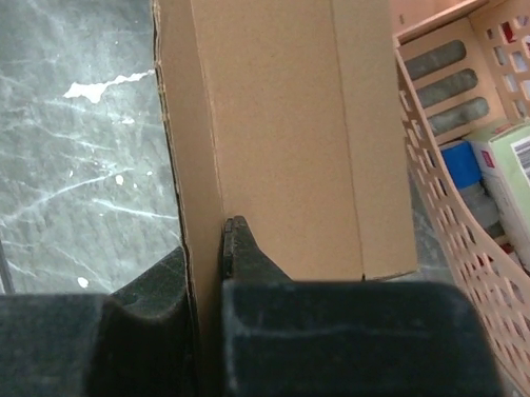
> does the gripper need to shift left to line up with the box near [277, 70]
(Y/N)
N
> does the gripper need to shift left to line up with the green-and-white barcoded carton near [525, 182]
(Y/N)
N
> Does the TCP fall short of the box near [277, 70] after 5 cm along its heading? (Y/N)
Y
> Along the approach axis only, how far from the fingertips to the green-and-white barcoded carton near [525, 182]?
About 84 mm
